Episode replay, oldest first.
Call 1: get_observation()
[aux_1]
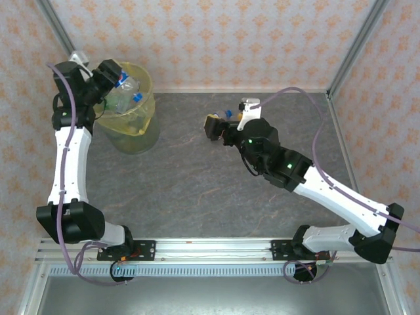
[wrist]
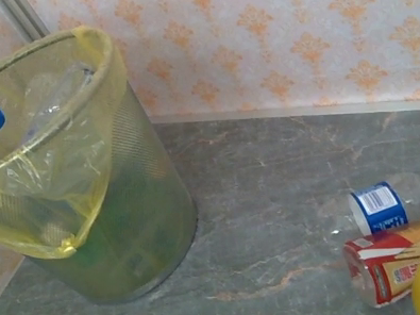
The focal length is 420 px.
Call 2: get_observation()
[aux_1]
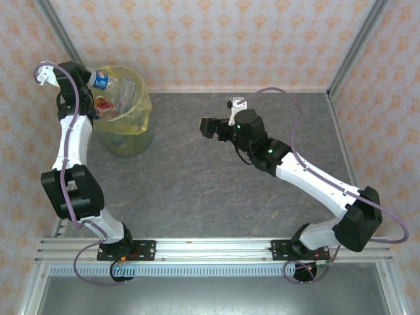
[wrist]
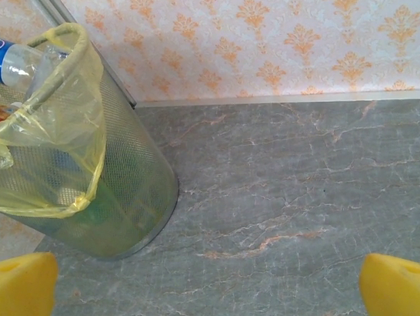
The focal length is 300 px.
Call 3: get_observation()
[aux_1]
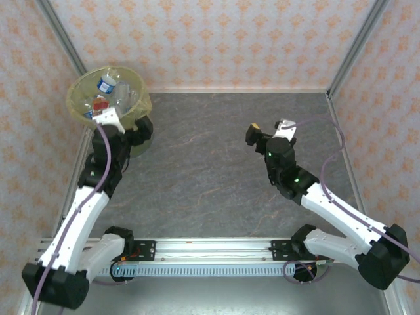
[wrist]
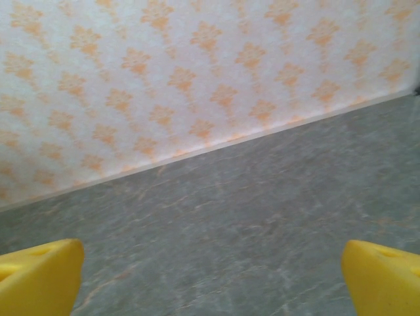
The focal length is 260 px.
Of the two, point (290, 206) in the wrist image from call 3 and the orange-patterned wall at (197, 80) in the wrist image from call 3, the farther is the orange-patterned wall at (197, 80) in the wrist image from call 3.
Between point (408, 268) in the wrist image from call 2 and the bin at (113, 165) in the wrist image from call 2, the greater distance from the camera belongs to the bin at (113, 165) in the wrist image from call 2.
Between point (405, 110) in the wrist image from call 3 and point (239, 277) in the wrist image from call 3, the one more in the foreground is point (239, 277) in the wrist image from call 3.
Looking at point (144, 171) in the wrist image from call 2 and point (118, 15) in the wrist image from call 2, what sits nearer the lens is point (144, 171) in the wrist image from call 2.
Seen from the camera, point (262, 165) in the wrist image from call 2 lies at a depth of 0.491 metres.
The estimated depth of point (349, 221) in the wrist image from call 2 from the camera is 0.377 metres.
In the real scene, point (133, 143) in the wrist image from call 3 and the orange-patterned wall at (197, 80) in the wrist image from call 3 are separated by 0.217 metres, point to point.
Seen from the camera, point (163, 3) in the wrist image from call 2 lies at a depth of 0.550 metres.
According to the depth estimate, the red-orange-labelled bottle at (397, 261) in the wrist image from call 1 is 0.399 metres from the camera.
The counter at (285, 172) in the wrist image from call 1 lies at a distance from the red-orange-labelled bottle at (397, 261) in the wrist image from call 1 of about 0.230 metres.
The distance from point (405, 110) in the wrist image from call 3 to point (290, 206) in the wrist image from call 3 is 0.309 metres.
